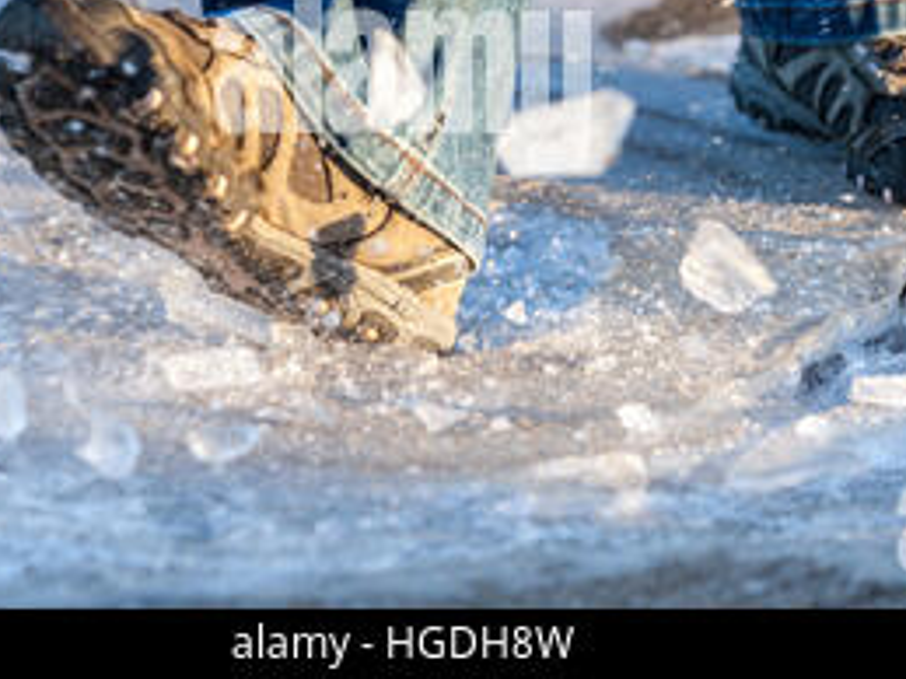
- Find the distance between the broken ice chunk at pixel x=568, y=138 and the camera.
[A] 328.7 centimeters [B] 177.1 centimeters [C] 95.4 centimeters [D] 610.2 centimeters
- B
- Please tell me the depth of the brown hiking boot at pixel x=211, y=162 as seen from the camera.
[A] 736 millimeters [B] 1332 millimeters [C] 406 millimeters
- B
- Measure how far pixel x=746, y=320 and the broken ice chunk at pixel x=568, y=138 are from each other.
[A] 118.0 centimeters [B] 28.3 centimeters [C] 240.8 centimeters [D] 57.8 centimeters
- B
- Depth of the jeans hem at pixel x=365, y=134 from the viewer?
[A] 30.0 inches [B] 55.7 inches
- B
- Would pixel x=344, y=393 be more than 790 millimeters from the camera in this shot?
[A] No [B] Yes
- B
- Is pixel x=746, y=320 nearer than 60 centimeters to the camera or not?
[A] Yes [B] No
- B
